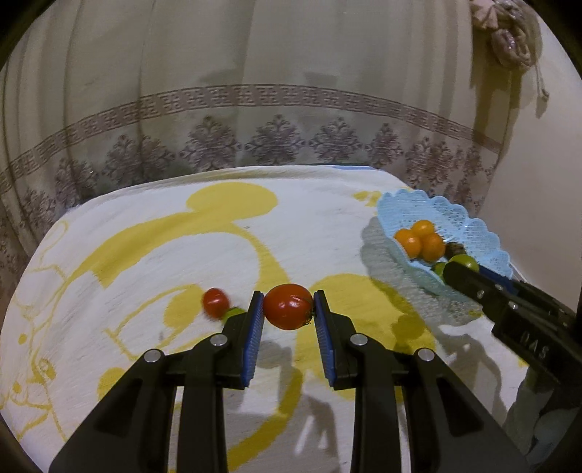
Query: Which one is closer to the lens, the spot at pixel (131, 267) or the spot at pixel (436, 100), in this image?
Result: The spot at pixel (131, 267)
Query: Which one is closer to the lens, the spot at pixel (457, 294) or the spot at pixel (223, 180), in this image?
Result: The spot at pixel (457, 294)
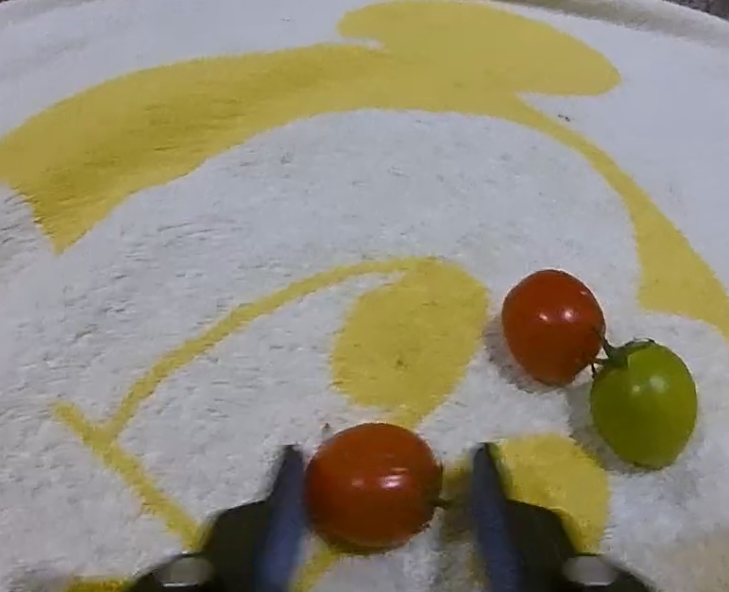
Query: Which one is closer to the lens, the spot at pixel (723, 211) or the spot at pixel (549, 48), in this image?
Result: The spot at pixel (723, 211)
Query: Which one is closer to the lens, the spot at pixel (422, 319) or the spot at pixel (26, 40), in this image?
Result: The spot at pixel (422, 319)
